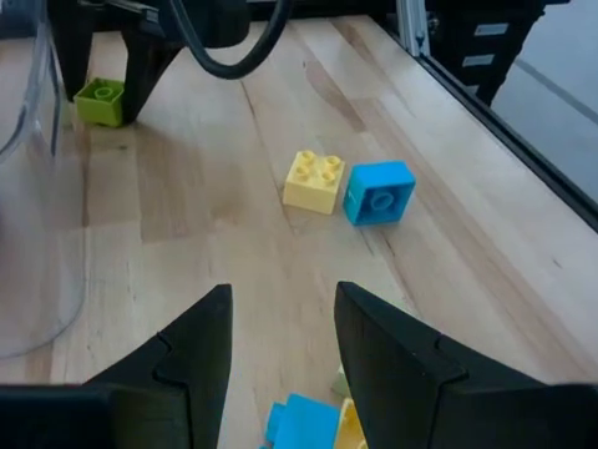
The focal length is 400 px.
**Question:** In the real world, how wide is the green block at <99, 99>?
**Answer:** Just about 3.4cm.

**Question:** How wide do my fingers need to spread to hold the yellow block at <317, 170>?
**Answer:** Somewhere near 3.1cm.

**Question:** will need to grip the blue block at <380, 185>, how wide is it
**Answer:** About 3.8cm, judging by the image.

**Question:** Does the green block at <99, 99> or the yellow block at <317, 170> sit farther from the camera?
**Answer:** My answer is the green block.

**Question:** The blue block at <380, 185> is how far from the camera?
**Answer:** The camera is 22.4cm from the blue block at <380, 185>.

